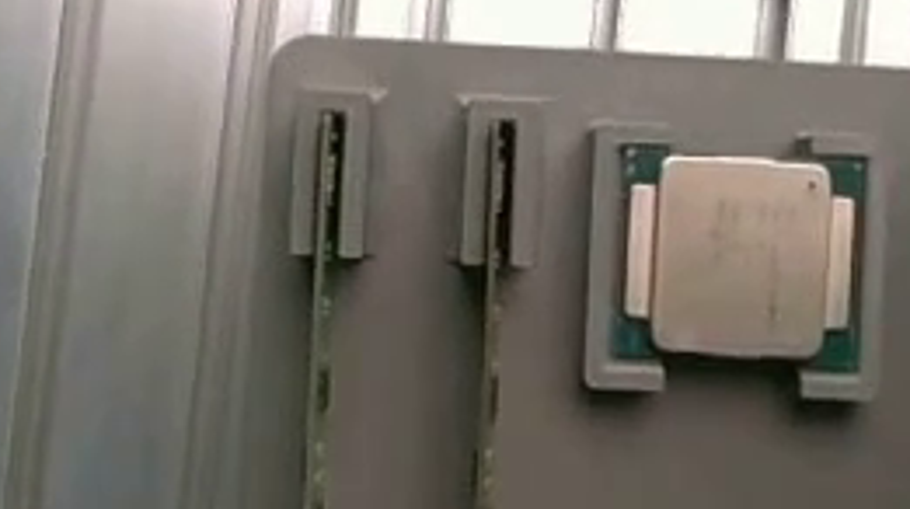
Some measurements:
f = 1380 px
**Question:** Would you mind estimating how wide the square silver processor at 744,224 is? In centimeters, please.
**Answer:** 3.9 cm

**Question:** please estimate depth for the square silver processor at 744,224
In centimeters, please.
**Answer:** 29.7 cm

